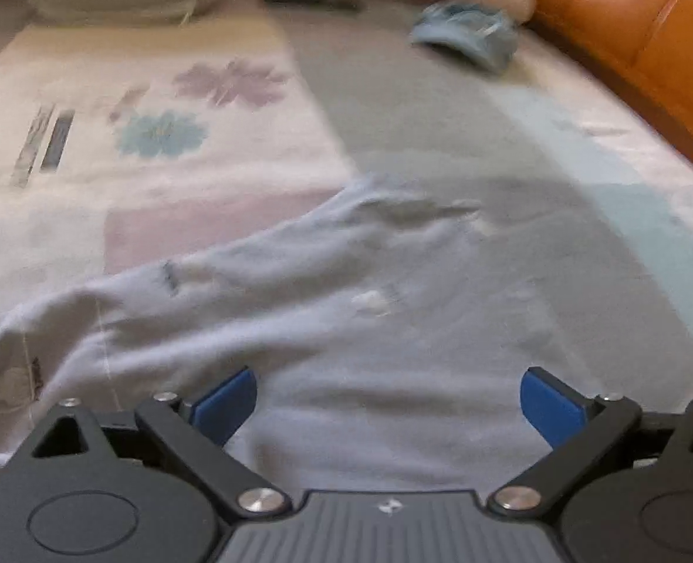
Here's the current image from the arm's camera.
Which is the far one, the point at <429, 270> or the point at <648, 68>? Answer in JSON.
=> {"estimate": "point at <648, 68>"}
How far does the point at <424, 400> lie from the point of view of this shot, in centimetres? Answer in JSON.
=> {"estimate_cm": 19.3}
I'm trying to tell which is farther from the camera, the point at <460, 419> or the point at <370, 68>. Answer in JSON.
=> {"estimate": "point at <370, 68>"}
